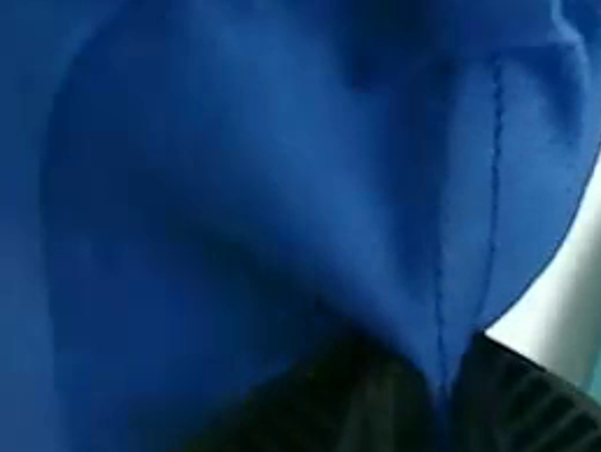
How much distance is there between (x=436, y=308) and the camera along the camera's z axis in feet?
0.428

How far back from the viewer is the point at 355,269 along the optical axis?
129mm

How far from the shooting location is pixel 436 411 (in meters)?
0.132

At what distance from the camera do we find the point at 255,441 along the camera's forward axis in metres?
0.112

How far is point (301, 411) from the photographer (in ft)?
0.384

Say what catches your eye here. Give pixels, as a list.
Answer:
- blue shirt [187,182]
